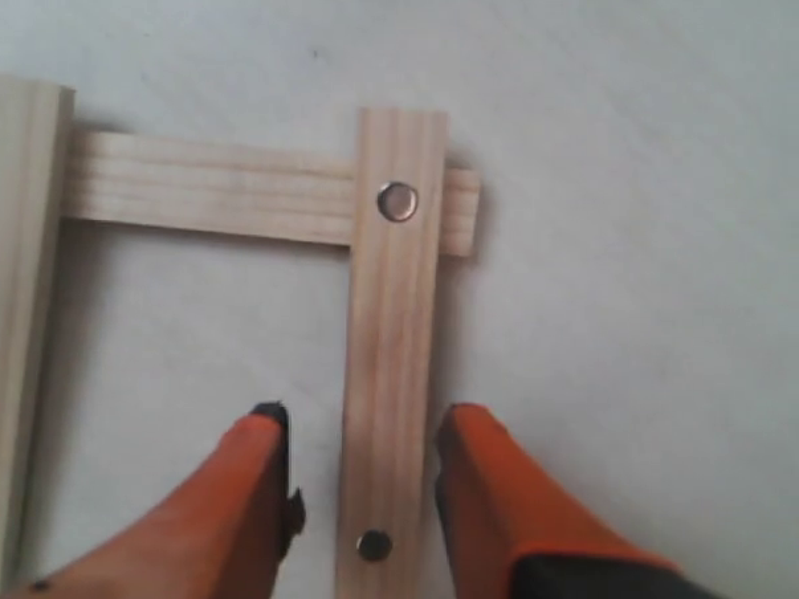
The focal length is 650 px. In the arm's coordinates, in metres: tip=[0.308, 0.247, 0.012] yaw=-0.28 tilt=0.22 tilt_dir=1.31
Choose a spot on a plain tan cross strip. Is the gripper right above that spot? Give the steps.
Plain tan cross strip: at (216, 190)
Going straight down, the gripper lands at: (369, 426)
Offset right in the picture: about -0.032 m
Offset up in the picture: about 0.046 m
Picture right, in the arm's axes = (cos(yaw), sin(yaw)) = (cos(-0.28), sin(-0.28)) = (0.961, -0.276)
Picture up, in the arm's axes = (-sin(yaw), cos(yaw)) = (0.276, 0.961)
Move = offset right * picture right + offset up * picture up = -0.032 * (0.961, -0.276) + 0.046 * (0.276, 0.961) = (-0.018, 0.053) m
New position = tip + move = (0.308, 0.247) + (-0.018, 0.053) = (0.290, 0.300) m
Distance to move = sqrt((-0.018)^2 + 0.053^2) = 0.056 m
Lined up (within 0.02 m)? 0.056 >= 0.02, so no
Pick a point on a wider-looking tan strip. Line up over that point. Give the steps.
Wider-looking tan strip: at (3, 318)
Going straight down, the gripper lands at: (369, 426)
Offset right in the picture: about -0.073 m
Offset up in the picture: about 0.020 m
Picture right, in the arm's axes = (cos(yaw), sin(yaw)) = (cos(-0.28), sin(-0.28)) = (0.961, -0.276)
Picture up, in the arm's axes = (-sin(yaw), cos(yaw)) = (0.276, 0.961)
Move = offset right * picture right + offset up * picture up = -0.073 * (0.961, -0.276) + 0.020 * (0.276, 0.961) = (-0.065, 0.039) m
New position = tip + move = (0.308, 0.247) + (-0.065, 0.039) = (0.243, 0.286) m
Distance to move = sqrt((-0.065)^2 + 0.039^2) = 0.076 m
Lined up before moving (within 0.02 m)? 0.076 >= 0.02, so no
